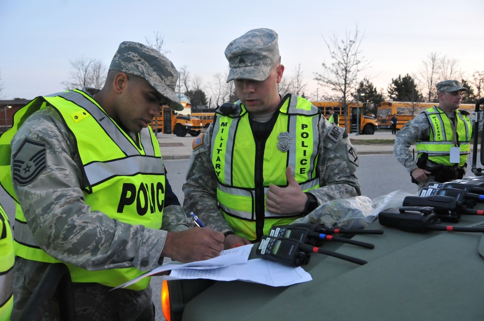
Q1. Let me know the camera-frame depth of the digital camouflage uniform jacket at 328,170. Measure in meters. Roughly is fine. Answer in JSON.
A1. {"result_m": 1.94}

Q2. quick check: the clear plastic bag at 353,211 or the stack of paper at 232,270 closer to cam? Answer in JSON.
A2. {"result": "stack of paper"}

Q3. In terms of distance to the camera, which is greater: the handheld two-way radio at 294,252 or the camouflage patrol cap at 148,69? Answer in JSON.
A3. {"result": "camouflage patrol cap"}

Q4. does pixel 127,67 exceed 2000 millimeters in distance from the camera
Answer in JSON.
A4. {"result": false}

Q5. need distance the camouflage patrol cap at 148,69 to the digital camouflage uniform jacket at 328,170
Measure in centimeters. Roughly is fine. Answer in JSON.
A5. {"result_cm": 69}

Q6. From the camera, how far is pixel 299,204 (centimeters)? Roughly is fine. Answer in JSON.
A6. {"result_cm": 179}

